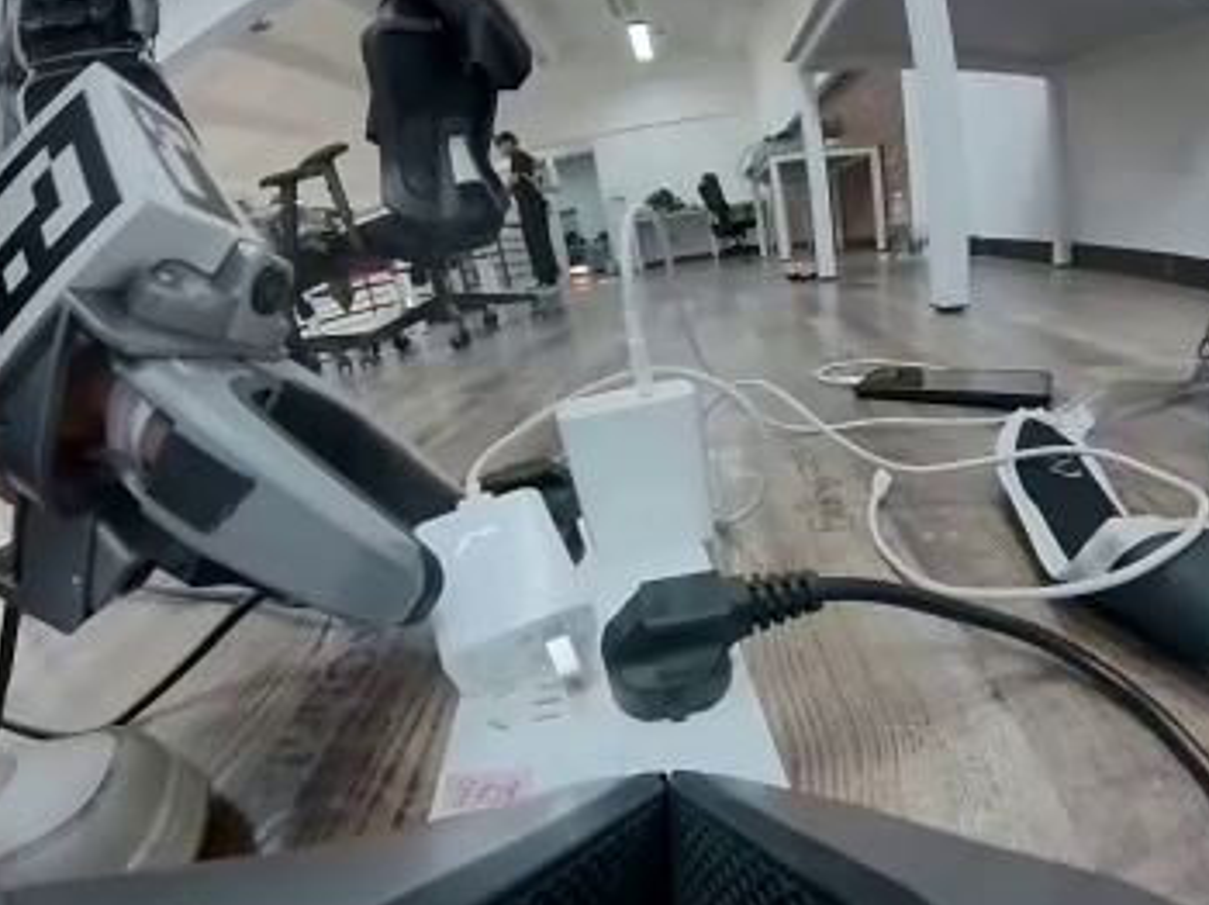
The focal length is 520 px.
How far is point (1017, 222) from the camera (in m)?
1.740
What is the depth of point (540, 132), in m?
4.732
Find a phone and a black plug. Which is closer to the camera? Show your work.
Phone: pixel (892, 381), depth ~ 43.9 cm
Black plug: pixel (668, 644), depth ~ 12.8 cm
Comparison: 12.8 < 43.9
Closer: black plug
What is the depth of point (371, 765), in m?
0.165
